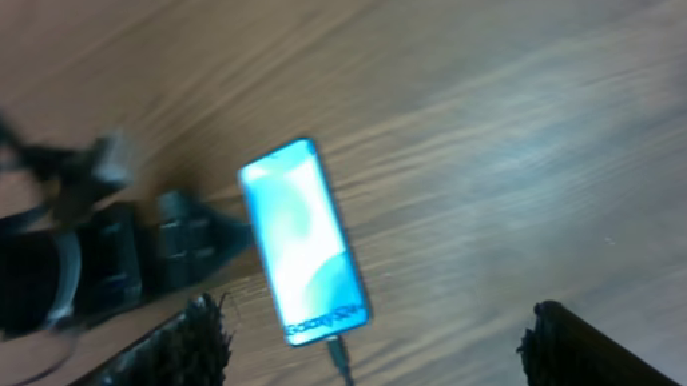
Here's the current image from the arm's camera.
Input: Hey, is the phone within 5 inches of your fingertips right now?
Output: No
